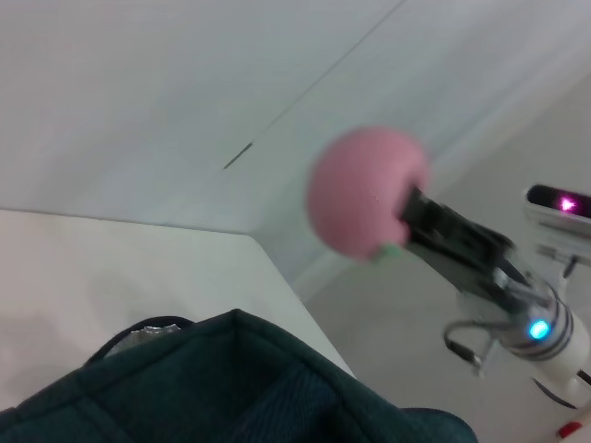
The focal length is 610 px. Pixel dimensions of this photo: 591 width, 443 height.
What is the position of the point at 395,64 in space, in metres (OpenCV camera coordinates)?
(0.117, -0.184, 0.717)

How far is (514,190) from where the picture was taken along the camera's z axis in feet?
4.806

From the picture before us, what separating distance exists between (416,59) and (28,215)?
1.553 feet

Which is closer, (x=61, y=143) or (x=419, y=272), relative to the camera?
(x=61, y=143)

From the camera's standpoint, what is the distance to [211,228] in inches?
32.30

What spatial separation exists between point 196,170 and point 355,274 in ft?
3.194

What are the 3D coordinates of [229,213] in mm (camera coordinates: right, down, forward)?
(-88, -11, 814)

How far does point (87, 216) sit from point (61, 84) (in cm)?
20.1

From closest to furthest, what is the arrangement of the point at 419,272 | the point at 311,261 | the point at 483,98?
the point at 483,98 → the point at 311,261 → the point at 419,272

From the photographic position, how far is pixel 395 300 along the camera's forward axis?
5.063 ft

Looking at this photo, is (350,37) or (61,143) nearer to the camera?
(61,143)

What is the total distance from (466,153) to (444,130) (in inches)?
10.83

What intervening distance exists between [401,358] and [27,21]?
1.343 meters

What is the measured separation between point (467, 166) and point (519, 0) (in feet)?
2.309

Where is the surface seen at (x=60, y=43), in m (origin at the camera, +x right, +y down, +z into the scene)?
(-0.149, -0.113, 0.388)

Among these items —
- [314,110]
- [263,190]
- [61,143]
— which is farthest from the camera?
[263,190]

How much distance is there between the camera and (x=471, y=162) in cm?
143.5

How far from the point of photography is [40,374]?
419mm

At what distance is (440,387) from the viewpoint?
153.7cm

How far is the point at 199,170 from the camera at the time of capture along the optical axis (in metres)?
0.654

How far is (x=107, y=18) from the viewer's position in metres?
0.393

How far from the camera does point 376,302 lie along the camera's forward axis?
5.102ft

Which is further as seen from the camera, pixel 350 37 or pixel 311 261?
pixel 311 261
